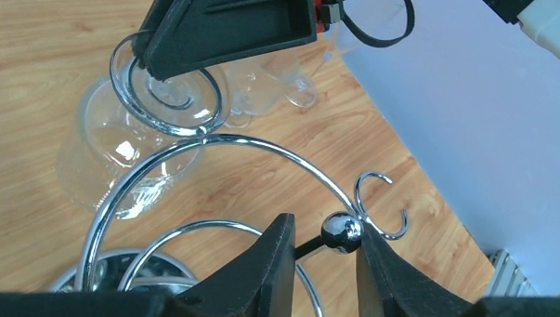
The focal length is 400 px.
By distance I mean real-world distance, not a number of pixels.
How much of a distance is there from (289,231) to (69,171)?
1.106 ft

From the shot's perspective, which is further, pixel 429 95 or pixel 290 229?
pixel 429 95

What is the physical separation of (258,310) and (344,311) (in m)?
0.45

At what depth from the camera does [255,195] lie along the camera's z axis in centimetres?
49.5

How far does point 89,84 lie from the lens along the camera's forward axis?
45.4cm

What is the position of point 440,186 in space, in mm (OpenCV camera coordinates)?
(326, 56, 779)

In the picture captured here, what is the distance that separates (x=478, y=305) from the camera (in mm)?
33

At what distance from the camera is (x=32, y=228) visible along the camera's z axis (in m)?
0.36

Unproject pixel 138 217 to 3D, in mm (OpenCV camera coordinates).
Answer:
(-138, 58, 412)

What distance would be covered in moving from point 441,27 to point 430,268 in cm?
40.5

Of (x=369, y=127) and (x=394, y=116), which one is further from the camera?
(x=394, y=116)

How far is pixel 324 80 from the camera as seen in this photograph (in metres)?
0.68

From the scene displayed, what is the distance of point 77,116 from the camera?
0.42 m

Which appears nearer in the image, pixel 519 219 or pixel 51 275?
pixel 51 275

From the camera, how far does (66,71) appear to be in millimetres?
448

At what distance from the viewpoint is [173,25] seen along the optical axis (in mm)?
180

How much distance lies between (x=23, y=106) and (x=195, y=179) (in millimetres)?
173
